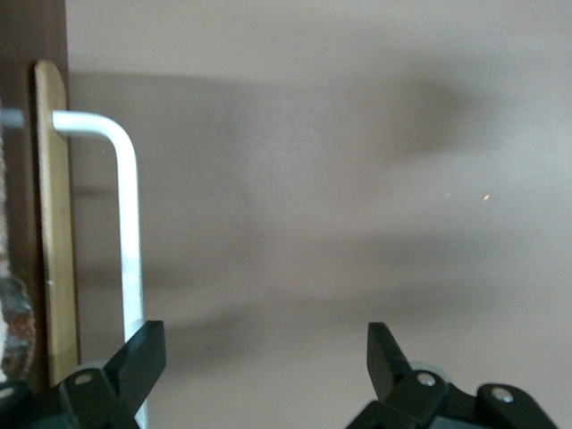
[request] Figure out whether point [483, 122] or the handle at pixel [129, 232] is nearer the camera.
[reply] the handle at pixel [129, 232]
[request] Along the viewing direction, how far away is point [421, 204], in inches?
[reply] around 13 in
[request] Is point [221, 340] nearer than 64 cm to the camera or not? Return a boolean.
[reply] true
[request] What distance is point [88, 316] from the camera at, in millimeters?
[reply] around 271 mm
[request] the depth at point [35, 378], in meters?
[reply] around 0.14 m
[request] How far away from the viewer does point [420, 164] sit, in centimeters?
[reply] around 34 cm
